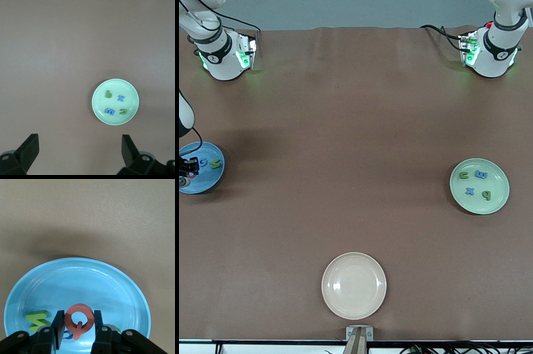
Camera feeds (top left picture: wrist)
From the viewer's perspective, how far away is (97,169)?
0.654 metres

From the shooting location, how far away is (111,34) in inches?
23.46

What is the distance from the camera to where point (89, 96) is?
24.48 inches

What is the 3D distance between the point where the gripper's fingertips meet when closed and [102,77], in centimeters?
46.8

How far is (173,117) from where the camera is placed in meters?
0.628

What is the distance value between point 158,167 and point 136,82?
0.546 m

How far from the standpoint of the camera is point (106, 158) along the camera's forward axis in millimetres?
648

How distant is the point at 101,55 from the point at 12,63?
38.2 centimetres

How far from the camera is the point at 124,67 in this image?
0.609m

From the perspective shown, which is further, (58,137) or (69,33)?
(58,137)

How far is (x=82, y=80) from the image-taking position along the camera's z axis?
61.5 cm

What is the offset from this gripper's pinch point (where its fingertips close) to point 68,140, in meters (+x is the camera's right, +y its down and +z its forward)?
(-0.079, 0.176, 0.478)

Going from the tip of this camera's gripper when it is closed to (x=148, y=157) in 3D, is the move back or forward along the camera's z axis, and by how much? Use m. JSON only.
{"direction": "back", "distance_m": 0.060}

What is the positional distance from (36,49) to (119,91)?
39.7 centimetres

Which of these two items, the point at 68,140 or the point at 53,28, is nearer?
the point at 53,28

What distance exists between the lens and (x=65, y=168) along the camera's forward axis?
0.656 metres

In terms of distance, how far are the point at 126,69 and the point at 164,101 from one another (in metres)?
0.225

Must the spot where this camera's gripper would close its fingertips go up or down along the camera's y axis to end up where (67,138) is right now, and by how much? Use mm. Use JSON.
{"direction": "down", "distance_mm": 168}

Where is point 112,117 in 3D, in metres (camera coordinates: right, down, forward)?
(0.111, 0.134, 0.619)

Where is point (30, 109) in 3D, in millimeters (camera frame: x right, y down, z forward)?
(-255, 98, 628)

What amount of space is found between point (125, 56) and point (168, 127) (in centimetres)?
37.9

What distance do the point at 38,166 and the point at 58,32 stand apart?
612 millimetres

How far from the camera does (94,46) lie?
601 mm

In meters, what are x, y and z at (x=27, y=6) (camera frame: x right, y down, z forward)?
(-0.247, -0.333, 0.586)

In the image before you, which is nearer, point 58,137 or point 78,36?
point 78,36
